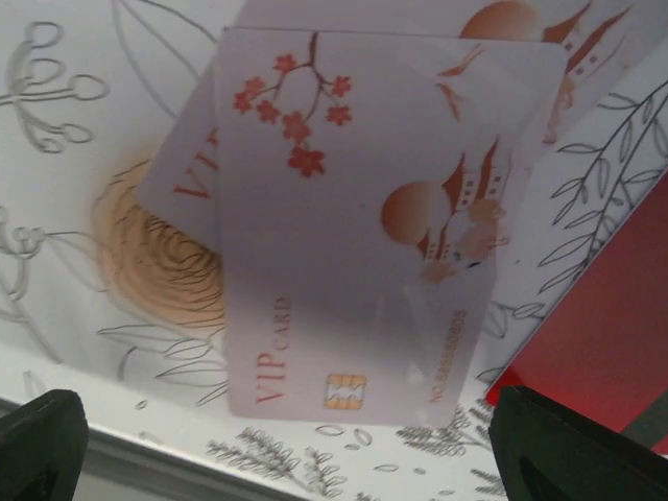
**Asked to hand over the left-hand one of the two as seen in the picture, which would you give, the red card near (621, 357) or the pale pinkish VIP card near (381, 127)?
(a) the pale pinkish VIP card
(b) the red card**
a

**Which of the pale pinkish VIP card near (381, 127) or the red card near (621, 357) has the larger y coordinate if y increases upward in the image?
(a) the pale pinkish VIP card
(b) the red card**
a

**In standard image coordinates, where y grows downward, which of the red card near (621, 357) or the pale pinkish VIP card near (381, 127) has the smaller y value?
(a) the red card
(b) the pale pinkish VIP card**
b

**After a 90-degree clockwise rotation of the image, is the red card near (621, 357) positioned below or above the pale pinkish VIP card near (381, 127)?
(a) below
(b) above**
a

